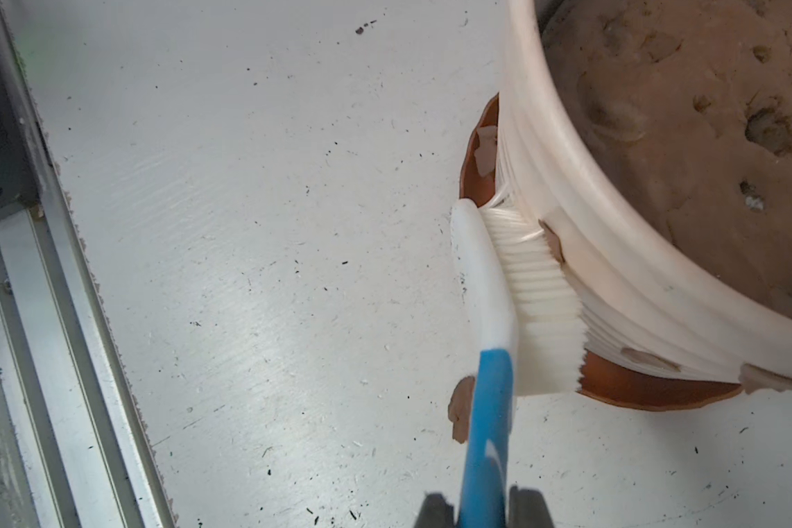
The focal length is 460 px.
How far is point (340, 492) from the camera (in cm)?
25.2
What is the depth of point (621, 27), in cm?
17.8
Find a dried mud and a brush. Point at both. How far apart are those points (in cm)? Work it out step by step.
Dried mud: pixel (768, 378), depth ≈ 12.4 cm
Brush: pixel (537, 297), depth ≈ 12.4 cm
Gap in the image plane ≈ 6.4 cm
Depth gap = 12.4 - 12.4 = 0.0 cm
Distance = √(gap in the image plane² + depth gap²) = √(6.4² + 0.0²) = 6.4 cm
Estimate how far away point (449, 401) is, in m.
0.263
